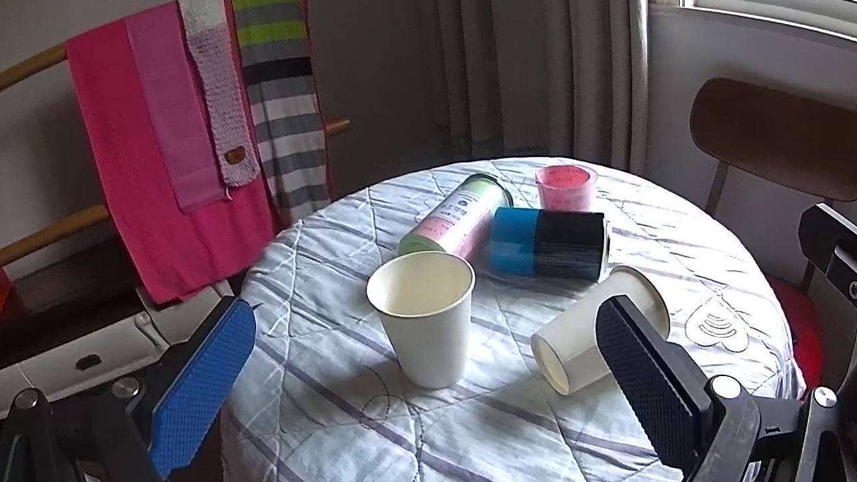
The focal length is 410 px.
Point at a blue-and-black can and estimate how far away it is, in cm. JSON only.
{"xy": [550, 243], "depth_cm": 36.4}
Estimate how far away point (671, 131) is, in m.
0.886
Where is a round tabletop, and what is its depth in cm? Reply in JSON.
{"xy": [499, 476], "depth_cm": 20.9}
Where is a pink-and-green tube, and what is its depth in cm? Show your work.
Pixel: (459, 218)
Opposite edges: (437, 206), (479, 251)
Size in pixels = √((479 - 437)² + (251 - 206)²) = 62 px
Physical size ≈ 6.1 cm
Depth = focal length × physical size / size in pixels = 410 × 6.1 / 62 = 40.3 cm
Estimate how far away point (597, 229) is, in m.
0.354
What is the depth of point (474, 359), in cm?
30.9
